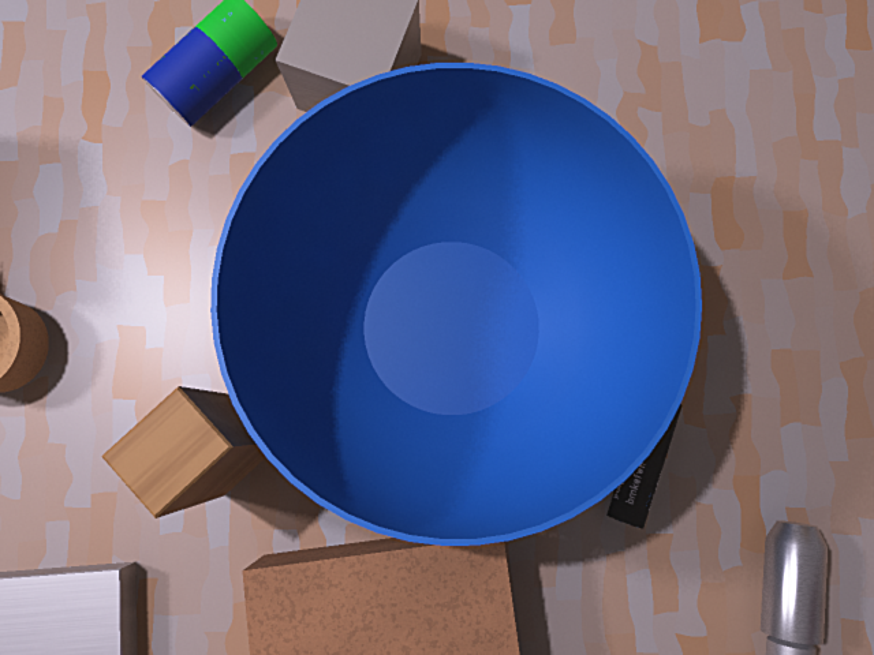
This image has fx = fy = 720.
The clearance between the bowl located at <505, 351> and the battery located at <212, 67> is 0.070 meters.
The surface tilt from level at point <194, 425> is 0 degrees.
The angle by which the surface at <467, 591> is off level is 0 degrees.
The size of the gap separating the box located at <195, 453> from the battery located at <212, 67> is 0.111 meters.
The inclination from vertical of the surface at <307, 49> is 90 degrees.
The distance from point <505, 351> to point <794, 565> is 0.130 meters.
